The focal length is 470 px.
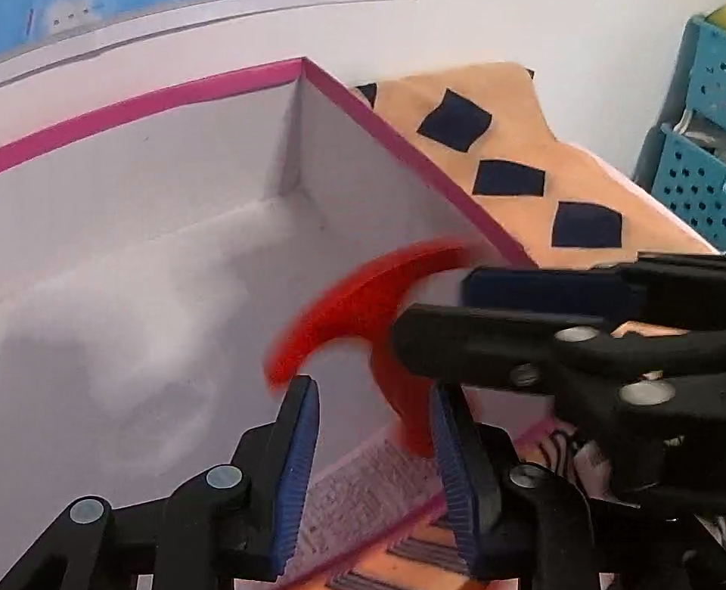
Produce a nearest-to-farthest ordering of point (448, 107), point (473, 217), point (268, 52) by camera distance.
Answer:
point (473, 217) < point (268, 52) < point (448, 107)

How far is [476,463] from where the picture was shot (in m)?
0.08

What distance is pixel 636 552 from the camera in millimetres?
57

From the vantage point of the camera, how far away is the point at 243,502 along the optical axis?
7.4cm

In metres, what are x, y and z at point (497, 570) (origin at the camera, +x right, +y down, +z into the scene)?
(0.021, 0.045, 0.064)

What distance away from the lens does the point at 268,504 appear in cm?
7.4

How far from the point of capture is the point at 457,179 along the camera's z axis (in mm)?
375

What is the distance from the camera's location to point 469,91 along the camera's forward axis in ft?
1.25

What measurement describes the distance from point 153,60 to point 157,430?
23.2cm

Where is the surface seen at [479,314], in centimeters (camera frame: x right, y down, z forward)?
(2.5, 0.4, 9.8)

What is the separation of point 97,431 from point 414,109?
32.7 cm

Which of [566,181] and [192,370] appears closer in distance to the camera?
[192,370]

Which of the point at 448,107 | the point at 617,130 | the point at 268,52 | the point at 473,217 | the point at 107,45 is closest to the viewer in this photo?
the point at 473,217

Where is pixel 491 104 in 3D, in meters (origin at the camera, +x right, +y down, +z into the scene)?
(0.120, -0.177, 0.397)

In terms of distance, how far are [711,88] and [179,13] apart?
810mm

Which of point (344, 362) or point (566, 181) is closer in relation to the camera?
point (344, 362)

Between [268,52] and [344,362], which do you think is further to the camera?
[268,52]

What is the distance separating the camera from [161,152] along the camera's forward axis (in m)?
0.25

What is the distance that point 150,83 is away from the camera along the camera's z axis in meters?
0.27

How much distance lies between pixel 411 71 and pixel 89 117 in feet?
0.89

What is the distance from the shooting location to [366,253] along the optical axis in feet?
0.91

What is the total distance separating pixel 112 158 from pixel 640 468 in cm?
28.0

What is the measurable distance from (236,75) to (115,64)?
3.61 inches
